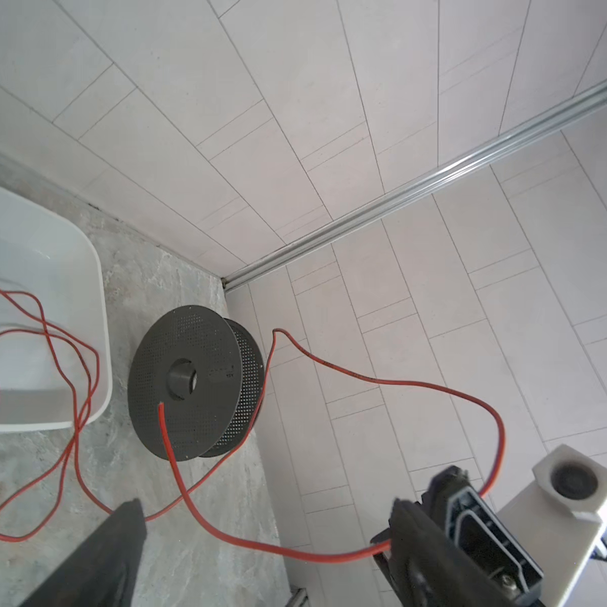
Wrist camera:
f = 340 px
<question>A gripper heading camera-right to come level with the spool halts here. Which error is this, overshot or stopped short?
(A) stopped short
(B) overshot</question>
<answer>B</answer>
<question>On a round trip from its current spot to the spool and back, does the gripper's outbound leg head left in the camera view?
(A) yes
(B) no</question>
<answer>A</answer>
